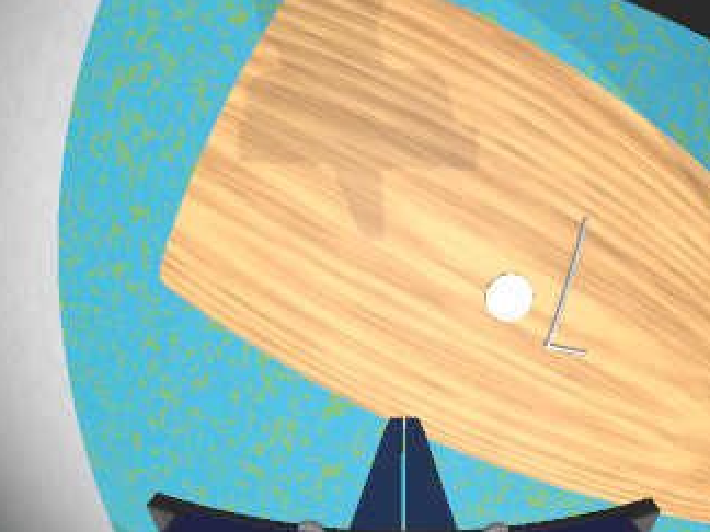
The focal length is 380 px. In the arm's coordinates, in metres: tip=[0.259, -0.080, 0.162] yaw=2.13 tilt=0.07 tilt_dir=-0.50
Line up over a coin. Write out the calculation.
Coin: at (509, 296)
Going straight down, the gripper lands at: (414, 339)
Offset right in the picture ≈ 0.047 m
Offset up in the picture ≈ 0.024 m
Picture right, in the arm's axes = (cos(yaw), sin(yaw)) = (cos(2.13), sin(2.13)) = (-0.531, 0.848)
Picture up, in the arm's axes = (-sin(yaw), cos(yaw)) = (-0.848, -0.531)
Move = offset right × picture right + offset up × picture up = 0.047 × (-0.531, 0.848) + 0.024 × (-0.848, -0.531) = (-0.045, 0.027) m
New position = tip + move = (0.259, -0.080) + (-0.045, 0.027) = (0.214, -0.053) m
Distance to move = √((-0.045)² + 0.027²) = 0.052 m
Lined up before the move (within 0.02 m)? 0.052 ≥ 0.02, so no
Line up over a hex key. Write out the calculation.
Hex key: at (564, 296)
Going straight down, the gripper lands at: (414, 339)
Offset right in the picture ≈ 0.076 m
Offset up in the picture ≈ 0.025 m
Picture right, in the arm's axes = (cos(yaw), sin(yaw)) = (cos(2.13), sin(2.13)) = (-0.531, 0.848)
Picture up, in the arm's axes = (-sin(yaw), cos(yaw)) = (-0.848, -0.531)
Move = offset right × picture right + offset up × picture up = 0.076 × (-0.531, 0.848) + 0.025 × (-0.848, -0.531) = (-0.062, 0.051) m
New position = tip + move = (0.259, -0.080) + (-0.062, 0.051) = (0.197, -0.029) m
Distance to move = √((-0.062)² + 0.051²) = 0.080 m
Lined up before the move (within 0.02 m)? 0.080 ≥ 0.02, so no
